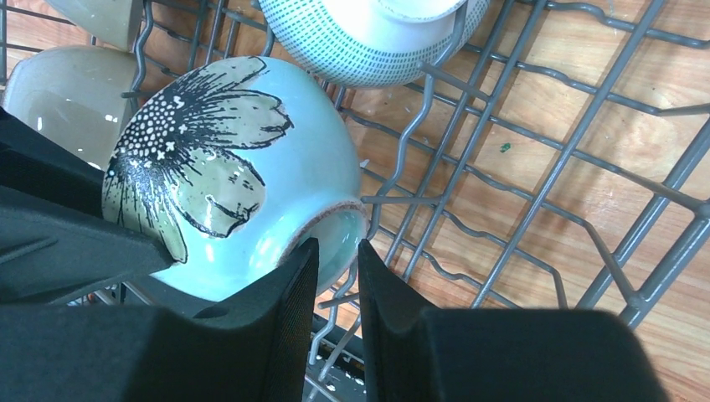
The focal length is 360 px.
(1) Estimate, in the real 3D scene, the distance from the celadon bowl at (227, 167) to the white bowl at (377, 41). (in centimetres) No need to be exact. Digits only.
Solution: 8
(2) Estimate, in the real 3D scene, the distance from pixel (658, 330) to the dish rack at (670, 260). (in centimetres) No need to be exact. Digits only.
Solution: 12
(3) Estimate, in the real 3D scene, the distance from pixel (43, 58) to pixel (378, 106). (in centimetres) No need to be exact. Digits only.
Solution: 22
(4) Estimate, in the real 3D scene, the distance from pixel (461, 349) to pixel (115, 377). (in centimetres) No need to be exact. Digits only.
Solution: 3
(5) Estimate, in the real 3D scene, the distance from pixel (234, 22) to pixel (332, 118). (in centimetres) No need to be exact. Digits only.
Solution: 16
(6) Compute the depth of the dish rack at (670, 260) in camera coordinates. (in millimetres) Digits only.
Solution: 94
